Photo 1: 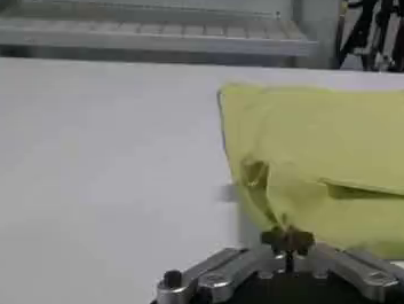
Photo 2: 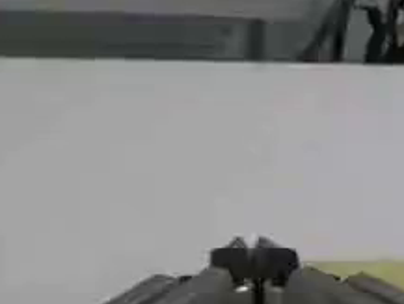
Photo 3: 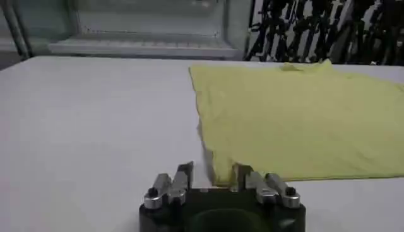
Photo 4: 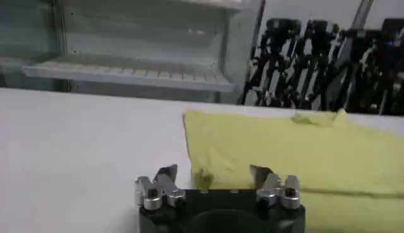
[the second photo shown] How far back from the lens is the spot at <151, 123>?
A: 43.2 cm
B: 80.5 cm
A: 43.2 cm
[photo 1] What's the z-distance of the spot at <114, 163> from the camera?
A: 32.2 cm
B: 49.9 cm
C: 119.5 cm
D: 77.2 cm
A: 32.2 cm
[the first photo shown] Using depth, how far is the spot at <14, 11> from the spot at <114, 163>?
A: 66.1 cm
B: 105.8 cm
B: 105.8 cm
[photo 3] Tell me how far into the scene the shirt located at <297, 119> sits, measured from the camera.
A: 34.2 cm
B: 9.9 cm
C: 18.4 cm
A: 34.2 cm
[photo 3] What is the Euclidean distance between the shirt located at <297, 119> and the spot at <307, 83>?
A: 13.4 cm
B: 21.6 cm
B: 21.6 cm
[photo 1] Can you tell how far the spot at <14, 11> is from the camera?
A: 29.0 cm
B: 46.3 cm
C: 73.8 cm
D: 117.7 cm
D: 117.7 cm
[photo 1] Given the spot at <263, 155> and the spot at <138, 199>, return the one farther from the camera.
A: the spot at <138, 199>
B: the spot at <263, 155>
B: the spot at <263, 155>
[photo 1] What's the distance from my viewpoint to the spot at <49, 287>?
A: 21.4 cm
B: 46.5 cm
A: 21.4 cm
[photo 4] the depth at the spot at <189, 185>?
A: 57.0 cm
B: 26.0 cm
B: 26.0 cm
